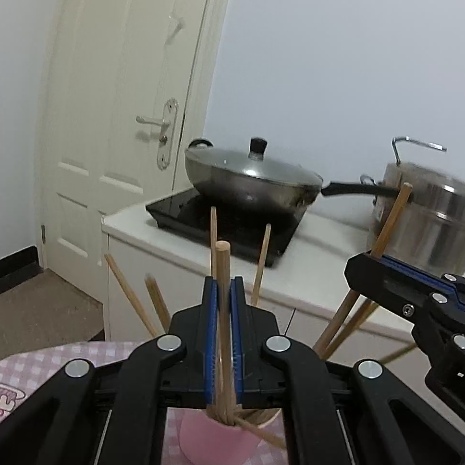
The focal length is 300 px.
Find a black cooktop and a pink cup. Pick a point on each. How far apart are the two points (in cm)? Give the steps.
Black cooktop: at (182, 213), depth ≈ 57.1 cm
Pink cup: at (212, 445), depth ≈ 19.2 cm
Difference in the image plane ≈ 20.5 cm
Depth difference = 57.1 − 19.2 = 37.9 cm
Total distance = √(difference in the image plane² + depth difference²) = √(20.5² + 37.9²) = 43.1 cm
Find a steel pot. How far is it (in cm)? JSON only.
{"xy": [441, 230], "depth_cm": 44.6}
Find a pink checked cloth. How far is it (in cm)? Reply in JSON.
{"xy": [4, 382], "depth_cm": 23.5}
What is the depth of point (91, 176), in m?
1.208
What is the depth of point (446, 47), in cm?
59.7
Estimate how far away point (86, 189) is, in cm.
124.0
